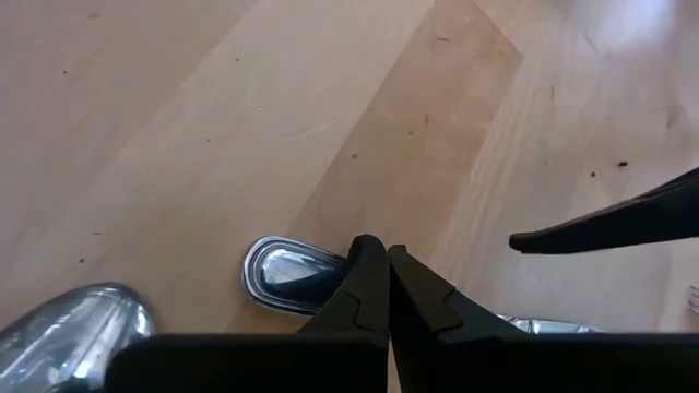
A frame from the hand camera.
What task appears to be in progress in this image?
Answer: Possibly picking up a metal object
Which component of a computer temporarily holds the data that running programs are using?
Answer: Random-access memory (RAM)
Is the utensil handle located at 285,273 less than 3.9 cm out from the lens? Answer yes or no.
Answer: no
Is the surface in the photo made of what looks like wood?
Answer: Yes, it appears so
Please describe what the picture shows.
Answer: A black gripper is positioned over a light brown, wood-grained surface with shiny metallic objects near the bottom, a dark tapered object at the right, and small dark specks scattered about.
